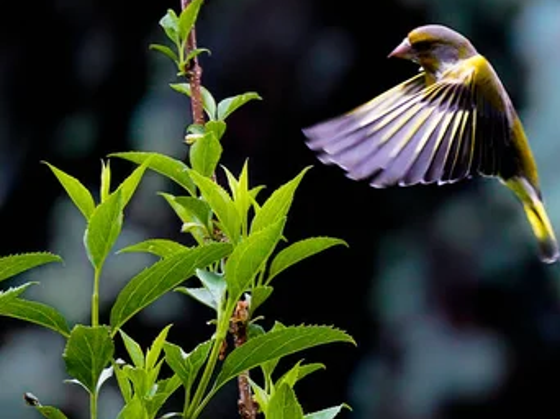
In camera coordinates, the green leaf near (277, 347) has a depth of 106.1 cm.
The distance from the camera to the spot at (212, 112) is 116.2 cm.
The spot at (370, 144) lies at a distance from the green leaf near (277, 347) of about 44.9 cm.
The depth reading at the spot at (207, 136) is 110.8 cm.
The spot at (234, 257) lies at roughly 106.2 cm from the camera.
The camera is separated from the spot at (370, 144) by 149.0 cm.
